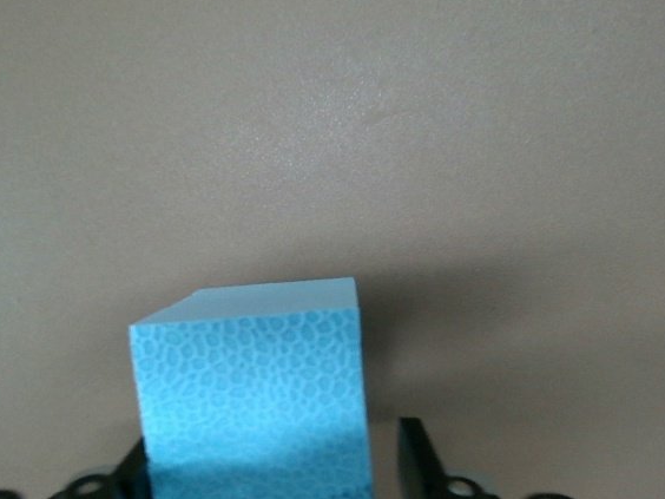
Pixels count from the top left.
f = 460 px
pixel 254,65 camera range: 16.3 cm.
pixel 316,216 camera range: 16.7 cm.
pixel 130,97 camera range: 16.4 cm.
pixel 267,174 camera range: 16.6 cm.
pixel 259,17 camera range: 16.1 cm.
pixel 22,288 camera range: 17.2 cm.
